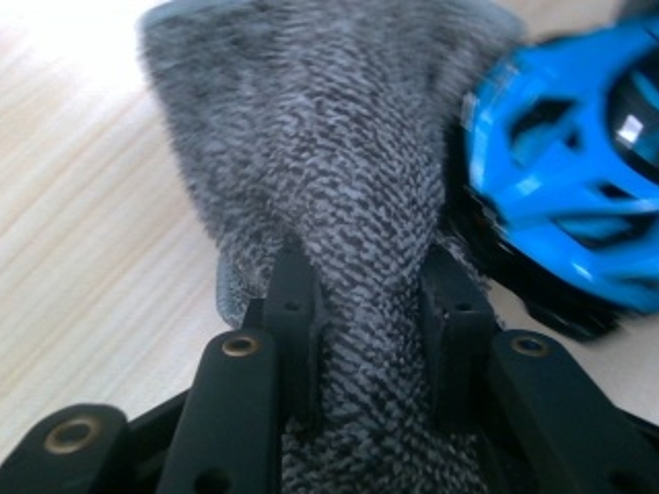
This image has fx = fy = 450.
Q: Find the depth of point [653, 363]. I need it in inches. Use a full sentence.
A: The depth of point [653, 363] is 5.9 in.
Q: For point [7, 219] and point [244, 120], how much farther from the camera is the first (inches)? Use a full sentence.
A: Point [7, 219] is more remote from the camera than point [244, 120] by 2.5 in.
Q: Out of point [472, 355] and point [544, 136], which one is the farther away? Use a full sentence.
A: Between point [472, 355] and point [544, 136], the one lying at greater depth is point [544, 136].
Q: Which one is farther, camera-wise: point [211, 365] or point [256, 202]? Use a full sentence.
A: Checking point [211, 365] against point [256, 202], the farther from the camera turns out to be point [256, 202].
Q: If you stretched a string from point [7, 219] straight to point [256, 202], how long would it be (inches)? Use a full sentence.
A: Point [7, 219] and point [256, 202] are 5.0 in apart.
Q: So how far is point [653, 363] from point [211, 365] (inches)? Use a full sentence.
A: A straight line from point [653, 363] to point [211, 365] would be 6.0 in long.
